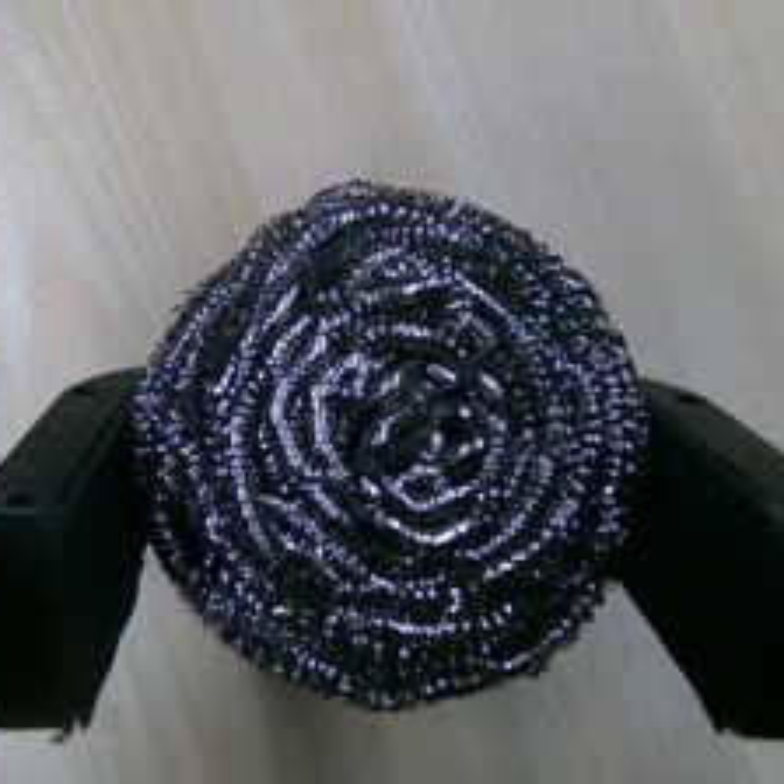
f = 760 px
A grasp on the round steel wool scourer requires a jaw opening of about 5cm.
